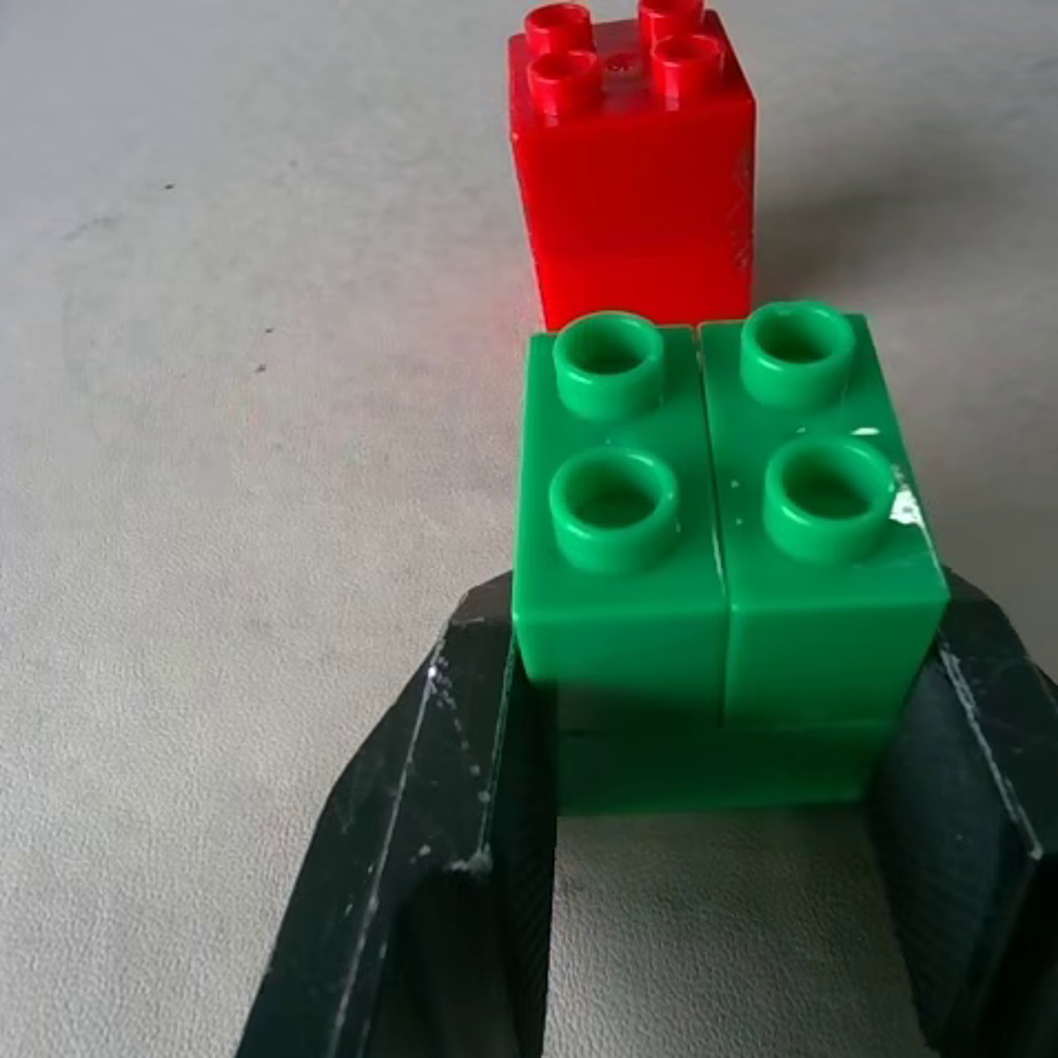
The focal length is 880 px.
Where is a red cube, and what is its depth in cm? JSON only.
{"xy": [637, 154], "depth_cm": 11.3}
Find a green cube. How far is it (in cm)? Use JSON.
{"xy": [717, 520], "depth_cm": 7.2}
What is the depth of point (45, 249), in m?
0.173
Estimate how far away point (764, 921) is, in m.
0.083
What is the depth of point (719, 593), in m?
0.067
